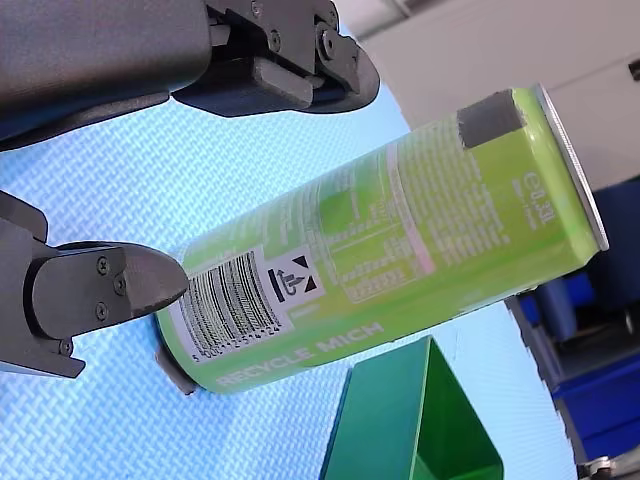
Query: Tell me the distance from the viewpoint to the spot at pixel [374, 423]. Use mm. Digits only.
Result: 282
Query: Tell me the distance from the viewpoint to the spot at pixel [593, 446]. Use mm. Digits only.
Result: 2947
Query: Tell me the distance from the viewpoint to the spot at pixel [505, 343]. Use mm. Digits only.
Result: 627
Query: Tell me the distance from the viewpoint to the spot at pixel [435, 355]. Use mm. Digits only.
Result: 317
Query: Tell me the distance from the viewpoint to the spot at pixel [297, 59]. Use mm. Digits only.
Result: 127
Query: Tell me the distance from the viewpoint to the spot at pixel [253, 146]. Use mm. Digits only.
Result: 333
